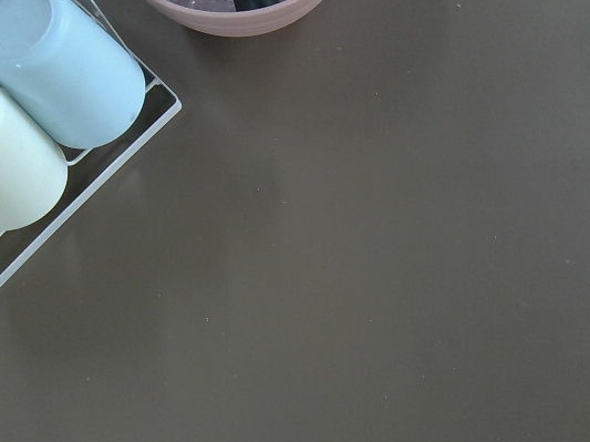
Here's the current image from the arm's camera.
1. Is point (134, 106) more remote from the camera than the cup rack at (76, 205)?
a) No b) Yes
a)
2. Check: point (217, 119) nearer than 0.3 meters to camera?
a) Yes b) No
b)
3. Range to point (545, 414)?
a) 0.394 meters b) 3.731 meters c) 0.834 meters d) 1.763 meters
a)
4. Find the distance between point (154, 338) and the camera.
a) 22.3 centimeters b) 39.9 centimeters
b)
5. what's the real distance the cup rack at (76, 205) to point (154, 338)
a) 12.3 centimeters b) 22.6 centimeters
a)
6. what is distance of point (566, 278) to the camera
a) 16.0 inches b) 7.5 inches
a)
